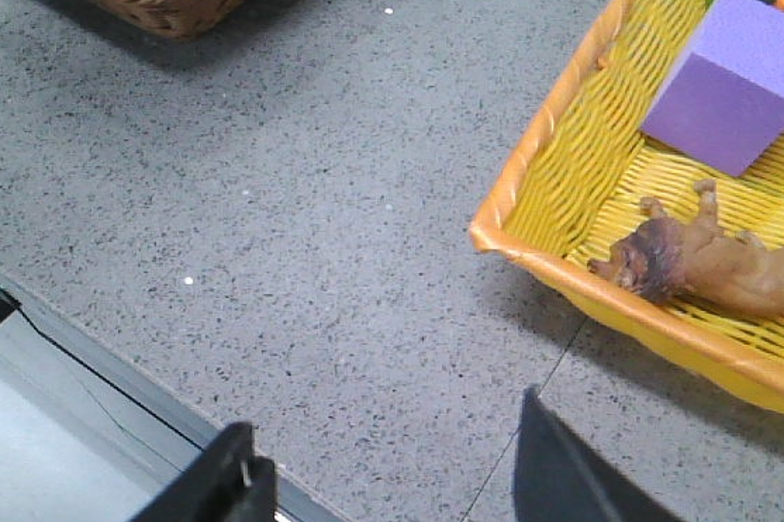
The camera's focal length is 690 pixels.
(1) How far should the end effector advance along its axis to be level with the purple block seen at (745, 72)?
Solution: about 25.2 cm
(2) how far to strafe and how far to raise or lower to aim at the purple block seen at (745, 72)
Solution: right: 17.2 cm, up: 4.5 cm
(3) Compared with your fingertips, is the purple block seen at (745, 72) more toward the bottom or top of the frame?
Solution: top
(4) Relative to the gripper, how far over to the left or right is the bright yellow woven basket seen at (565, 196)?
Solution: right: 8.6 cm
